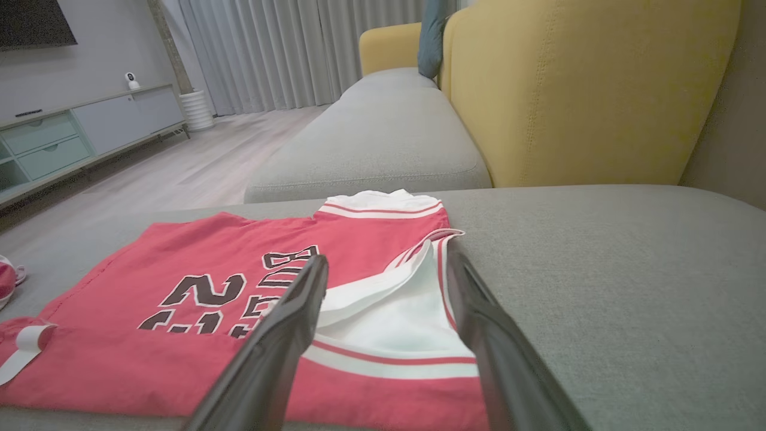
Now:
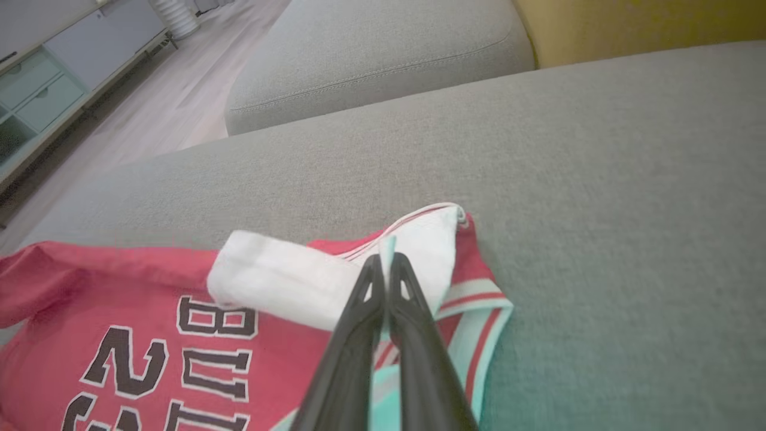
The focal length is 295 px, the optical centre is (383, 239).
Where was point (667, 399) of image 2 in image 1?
[579, 356]
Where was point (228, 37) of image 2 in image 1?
[240, 138]
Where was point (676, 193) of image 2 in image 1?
[579, 253]
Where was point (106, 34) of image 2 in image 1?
[130, 114]
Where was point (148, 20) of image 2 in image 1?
[171, 112]
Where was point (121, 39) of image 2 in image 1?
[142, 120]
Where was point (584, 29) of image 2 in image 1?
[525, 168]
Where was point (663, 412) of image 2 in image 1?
[578, 363]
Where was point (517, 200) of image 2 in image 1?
[483, 251]
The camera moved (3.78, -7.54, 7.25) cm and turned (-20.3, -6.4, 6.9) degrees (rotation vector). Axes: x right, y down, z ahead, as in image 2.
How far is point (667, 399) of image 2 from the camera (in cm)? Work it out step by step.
Same point in image 1: (579, 356)
Lens distortion: too large to triangulate
Estimated depth ≈ 11.7 cm
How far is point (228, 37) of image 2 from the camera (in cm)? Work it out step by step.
Same point in image 1: (240, 138)
Lens distortion: small
Without the rotation = (240, 138) rotated by (20.3, 6.4, -6.9) degrees = (236, 30)
Shift in x = 236 − 228 = 8 px, too small to triangulate
Estimated depth ≈ 217.6 cm
